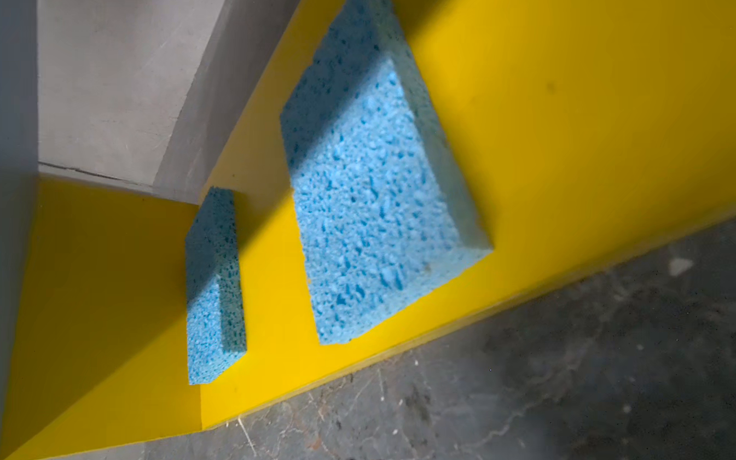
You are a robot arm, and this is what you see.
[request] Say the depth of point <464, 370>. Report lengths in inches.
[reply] ~4.7 inches
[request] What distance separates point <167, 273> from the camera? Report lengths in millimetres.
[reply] ~313 millimetres
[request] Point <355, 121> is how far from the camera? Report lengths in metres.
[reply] ~0.140 metres
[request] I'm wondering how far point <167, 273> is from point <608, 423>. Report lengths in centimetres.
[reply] ~32.3 centimetres
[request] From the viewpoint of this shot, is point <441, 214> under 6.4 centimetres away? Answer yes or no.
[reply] no
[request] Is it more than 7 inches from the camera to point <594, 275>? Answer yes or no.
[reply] no
